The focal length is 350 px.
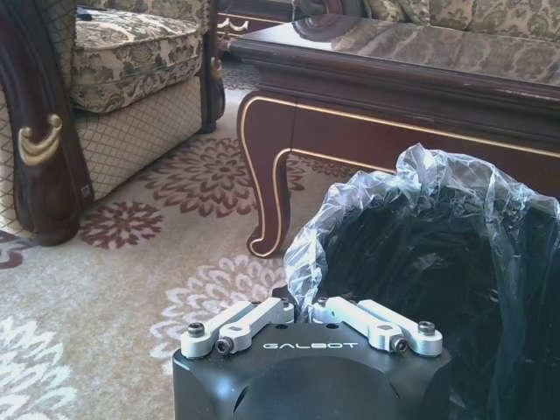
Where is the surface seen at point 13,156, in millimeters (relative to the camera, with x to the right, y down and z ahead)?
(-552, -120, 704)

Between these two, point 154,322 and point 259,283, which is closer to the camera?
point 154,322

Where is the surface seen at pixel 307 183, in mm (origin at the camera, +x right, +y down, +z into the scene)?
(95, -112, 1249)

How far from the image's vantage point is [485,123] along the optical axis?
574mm

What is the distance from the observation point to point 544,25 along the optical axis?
1.829m

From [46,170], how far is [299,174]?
0.802 m

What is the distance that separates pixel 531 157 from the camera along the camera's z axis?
58.4 cm

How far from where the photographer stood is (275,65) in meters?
0.610

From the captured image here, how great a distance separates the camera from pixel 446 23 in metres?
1.922

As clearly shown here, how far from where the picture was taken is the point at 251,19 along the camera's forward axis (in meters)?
1.807

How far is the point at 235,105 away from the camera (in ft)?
6.087

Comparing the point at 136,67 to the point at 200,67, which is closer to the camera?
the point at 136,67

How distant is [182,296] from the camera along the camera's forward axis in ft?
2.549

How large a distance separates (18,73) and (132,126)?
368 mm

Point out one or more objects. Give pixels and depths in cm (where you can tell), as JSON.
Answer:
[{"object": "curved table leg", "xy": [267, 187], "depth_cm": 78.3}, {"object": "trash bin", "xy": [437, 290]}]

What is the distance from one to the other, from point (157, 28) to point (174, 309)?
79.6 centimetres

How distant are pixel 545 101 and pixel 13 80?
3.018 feet

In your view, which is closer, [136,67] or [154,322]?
[154,322]
